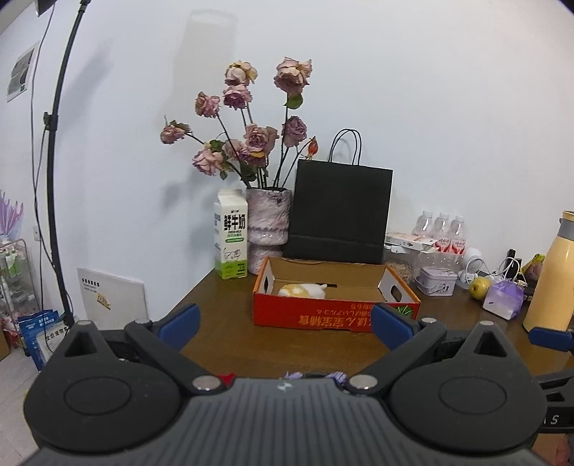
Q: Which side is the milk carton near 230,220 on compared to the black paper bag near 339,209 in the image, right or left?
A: Left.
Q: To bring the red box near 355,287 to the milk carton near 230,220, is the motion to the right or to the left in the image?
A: Left.
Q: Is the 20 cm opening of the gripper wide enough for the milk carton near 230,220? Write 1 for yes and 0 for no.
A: 1
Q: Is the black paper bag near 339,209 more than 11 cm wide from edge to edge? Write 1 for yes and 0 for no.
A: 1
